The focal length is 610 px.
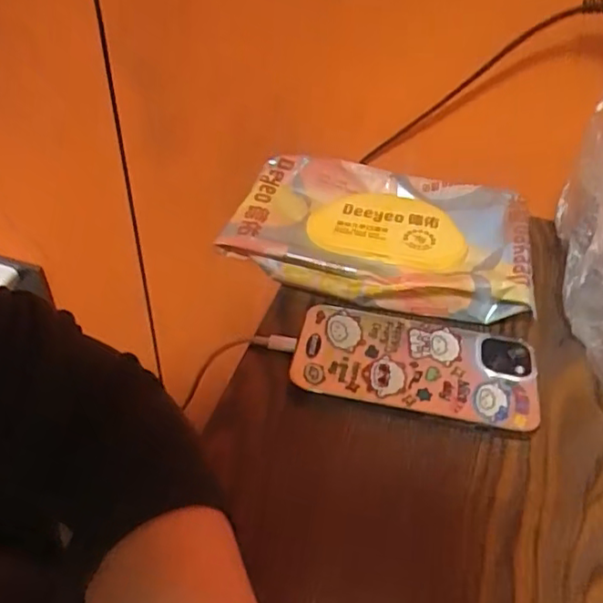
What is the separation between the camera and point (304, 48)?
14.75 inches

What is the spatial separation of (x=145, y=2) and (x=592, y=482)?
450 mm

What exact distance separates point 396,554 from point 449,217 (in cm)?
24.4

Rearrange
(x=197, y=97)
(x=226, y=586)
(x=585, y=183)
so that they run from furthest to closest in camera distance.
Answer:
(x=197, y=97), (x=585, y=183), (x=226, y=586)

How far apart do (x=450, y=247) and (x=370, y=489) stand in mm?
179

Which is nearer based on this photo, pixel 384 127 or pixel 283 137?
pixel 384 127

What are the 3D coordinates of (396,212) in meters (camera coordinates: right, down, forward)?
(0.070, -0.066, 0.448)

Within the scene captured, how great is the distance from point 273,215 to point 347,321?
10.1 centimetres

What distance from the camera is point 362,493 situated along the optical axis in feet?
1.062

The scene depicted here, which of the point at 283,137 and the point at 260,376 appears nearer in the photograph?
the point at 260,376

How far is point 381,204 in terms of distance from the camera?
450 mm

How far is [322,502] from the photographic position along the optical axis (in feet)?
1.051

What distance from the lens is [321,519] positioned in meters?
0.314

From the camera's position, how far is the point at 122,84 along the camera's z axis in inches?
22.82

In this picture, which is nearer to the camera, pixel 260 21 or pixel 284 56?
pixel 260 21

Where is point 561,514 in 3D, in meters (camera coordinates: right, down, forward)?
(0.138, 0.113, 0.321)

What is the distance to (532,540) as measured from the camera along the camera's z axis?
0.310 metres

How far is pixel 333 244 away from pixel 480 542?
0.697 ft

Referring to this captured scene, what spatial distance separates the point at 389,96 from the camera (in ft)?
1.351

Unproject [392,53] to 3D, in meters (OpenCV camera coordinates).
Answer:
(0.050, -0.137, 0.335)

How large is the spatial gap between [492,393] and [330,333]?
106mm

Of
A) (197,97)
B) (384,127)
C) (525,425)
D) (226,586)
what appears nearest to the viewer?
(226,586)

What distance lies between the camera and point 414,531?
1.010 feet
